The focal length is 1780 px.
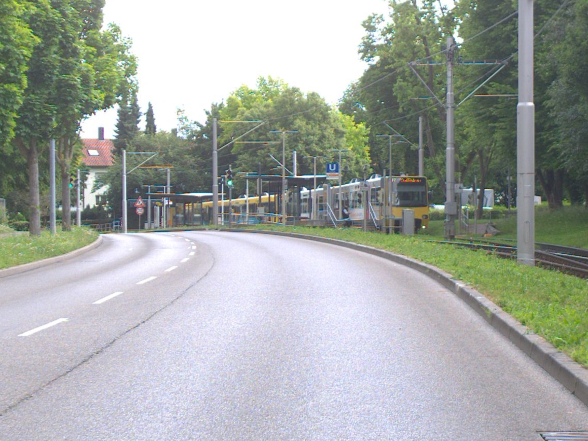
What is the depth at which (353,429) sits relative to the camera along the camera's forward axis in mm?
11871

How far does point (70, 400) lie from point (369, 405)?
2.29 m

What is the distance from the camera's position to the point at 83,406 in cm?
1304

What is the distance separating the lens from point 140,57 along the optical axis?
217 ft

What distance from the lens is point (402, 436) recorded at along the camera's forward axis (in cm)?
1145

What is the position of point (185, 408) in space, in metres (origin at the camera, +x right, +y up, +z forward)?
(-0.79, -1.37, 12.96)

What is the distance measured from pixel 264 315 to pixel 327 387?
877 cm

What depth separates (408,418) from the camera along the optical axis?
1245 centimetres

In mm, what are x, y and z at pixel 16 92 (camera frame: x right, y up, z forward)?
(-5729, 2641, 36648)

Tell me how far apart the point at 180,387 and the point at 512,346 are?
4.79 metres

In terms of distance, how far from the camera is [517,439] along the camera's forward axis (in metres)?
11.3

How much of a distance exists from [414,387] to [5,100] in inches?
921

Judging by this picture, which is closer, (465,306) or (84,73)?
(465,306)

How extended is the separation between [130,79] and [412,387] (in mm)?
48702

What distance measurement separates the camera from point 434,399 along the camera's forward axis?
13514 millimetres

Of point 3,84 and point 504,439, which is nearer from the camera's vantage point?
point 504,439

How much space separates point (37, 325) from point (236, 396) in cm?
863

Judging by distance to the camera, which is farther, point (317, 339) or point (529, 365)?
point (317, 339)

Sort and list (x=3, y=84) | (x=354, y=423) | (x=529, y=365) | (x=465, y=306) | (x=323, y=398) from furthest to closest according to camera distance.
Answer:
1. (x=3, y=84)
2. (x=465, y=306)
3. (x=529, y=365)
4. (x=323, y=398)
5. (x=354, y=423)

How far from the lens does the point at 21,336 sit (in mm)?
20034

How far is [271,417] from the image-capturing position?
40.7ft

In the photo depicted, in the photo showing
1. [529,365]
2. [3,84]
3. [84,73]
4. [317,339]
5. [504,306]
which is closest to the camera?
[529,365]

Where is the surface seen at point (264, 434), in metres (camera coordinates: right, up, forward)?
(-0.19, -1.37, 11.47)
